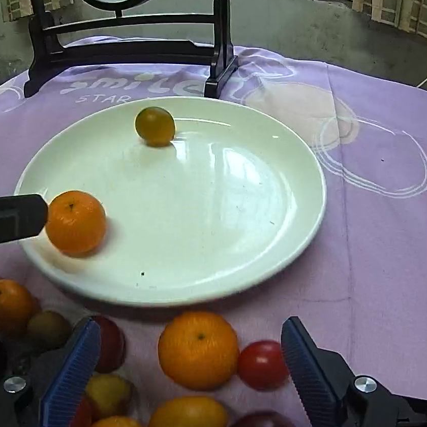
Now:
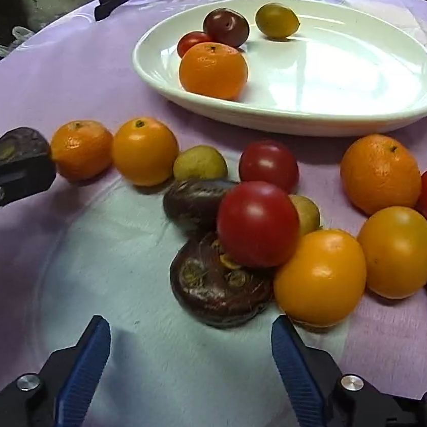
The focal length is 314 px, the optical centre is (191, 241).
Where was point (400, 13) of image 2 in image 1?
[320, 97]
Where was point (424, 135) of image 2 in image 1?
[286, 277]
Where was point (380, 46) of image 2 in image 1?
[273, 156]
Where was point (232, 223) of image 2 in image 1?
hidden
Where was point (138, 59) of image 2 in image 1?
hidden
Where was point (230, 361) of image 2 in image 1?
out of view
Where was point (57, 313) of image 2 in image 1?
out of view
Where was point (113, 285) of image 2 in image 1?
out of view
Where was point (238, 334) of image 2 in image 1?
out of view
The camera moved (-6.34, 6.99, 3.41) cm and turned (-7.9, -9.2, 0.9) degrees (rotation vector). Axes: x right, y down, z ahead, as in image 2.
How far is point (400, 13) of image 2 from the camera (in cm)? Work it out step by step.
Same point in image 1: (320, 97)
Lens distortion: too large to triangulate
Estimated depth: about 27.3 cm
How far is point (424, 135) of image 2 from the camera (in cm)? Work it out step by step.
Same point in image 1: (286, 277)
Lens distortion: too large to triangulate
Estimated depth: about 16.5 cm
